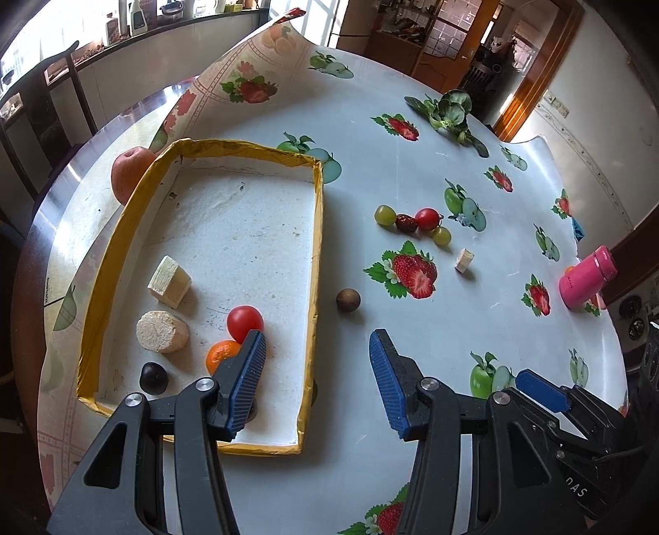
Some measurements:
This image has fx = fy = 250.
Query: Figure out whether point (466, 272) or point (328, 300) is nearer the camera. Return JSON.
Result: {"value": "point (328, 300)"}
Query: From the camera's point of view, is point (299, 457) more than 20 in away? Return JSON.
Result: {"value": false}
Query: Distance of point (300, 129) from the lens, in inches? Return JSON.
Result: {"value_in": 13}
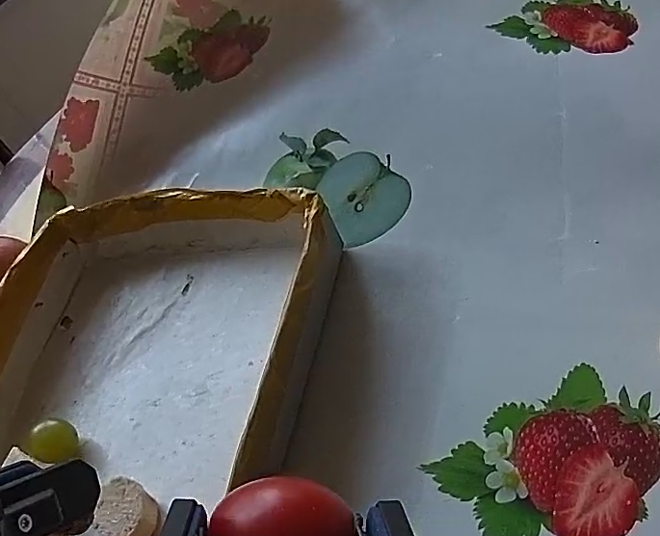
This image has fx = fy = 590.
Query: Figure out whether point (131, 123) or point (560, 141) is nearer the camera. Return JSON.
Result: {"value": "point (560, 141)"}
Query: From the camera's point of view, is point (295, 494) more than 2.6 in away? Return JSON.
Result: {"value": true}
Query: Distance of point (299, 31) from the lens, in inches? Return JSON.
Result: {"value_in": 16}
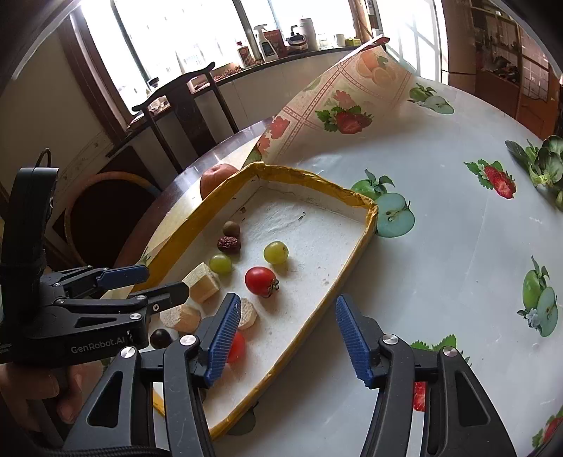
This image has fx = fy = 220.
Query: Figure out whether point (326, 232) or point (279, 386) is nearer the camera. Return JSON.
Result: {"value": "point (279, 386)"}
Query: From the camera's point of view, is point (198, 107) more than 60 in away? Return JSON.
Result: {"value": false}
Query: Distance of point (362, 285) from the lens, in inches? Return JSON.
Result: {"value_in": 8}
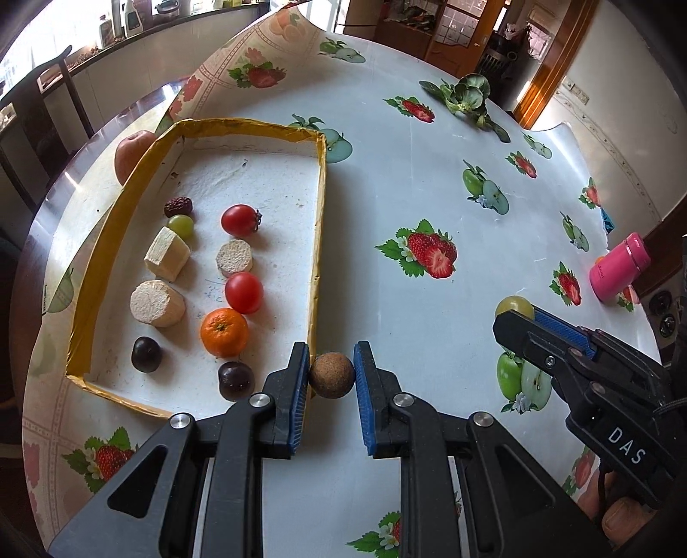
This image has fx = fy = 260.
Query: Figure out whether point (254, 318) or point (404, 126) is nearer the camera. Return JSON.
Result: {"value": "point (254, 318)"}
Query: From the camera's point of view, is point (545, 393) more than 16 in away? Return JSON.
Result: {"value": false}
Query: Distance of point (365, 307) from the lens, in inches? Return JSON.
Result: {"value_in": 9}
